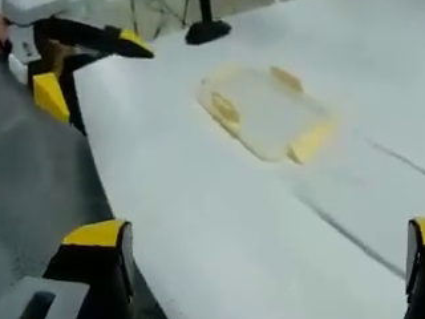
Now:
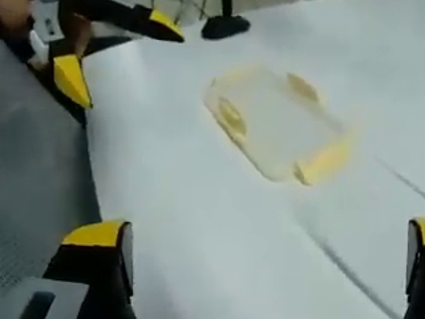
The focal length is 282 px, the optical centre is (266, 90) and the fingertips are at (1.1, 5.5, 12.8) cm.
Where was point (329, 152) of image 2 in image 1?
[316, 134]
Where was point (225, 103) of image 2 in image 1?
[217, 97]
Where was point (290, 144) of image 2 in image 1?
[280, 129]
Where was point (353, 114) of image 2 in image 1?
[337, 99]
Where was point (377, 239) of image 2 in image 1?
[373, 206]
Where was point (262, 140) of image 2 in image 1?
[255, 127]
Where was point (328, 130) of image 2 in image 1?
[313, 115]
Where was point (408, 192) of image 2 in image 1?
[397, 163]
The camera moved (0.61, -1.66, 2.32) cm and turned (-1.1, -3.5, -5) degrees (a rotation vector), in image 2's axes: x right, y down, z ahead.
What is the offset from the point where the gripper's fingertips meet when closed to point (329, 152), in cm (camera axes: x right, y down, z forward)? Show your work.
Same point in image 1: (316, 134)
Lens distortion: too large to triangulate
Estimated depth ≈ 27.6 cm
Right of the camera ≈ 6.3 cm
Down from the camera ≈ 6.4 cm
From the fingertips = (right, down, depth) - fingertips = (6.3, 6.4, 27.6) - (1.1, 5.5, 12.8) = (5.2, 0.9, 14.8) cm
Between the fingers? no
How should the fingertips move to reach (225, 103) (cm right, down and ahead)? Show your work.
Same point in image 1: (217, 97)
Lens distortion: small
With the camera's turn undone = (217, 97) rotated by (1.1, 3.5, 5) degrees = (234, 88)
Parallax in y = 88 - 103 = -15 px
Pixels from centre = 88 - 90 = -2 px
Depth = (focal length * move down - pixels from centre * move ahead) / parallax = (282 * (-1.66) - (-2) * 2.32) / (-15) = (-468.12 - (-4.64)) / (-15) = -463.48 / (-15) = 30.9 cm
Right of the camera = (x - centre x) * depth / focal length = (225 - 266) * 30.9 / 282 = -4.5 cm
Down from the camera = (y - centre y) * depth / focal length = (103 - 90) * 30.9 / 282 = 1.4 cm
From the fingertips = (right, down, depth) - fingertips = (-4.5, 1.4, 30.9) - (1.1, 5.5, 12.8) = (-5.6, -4.1, 18.1) cm
Between the fingers? no
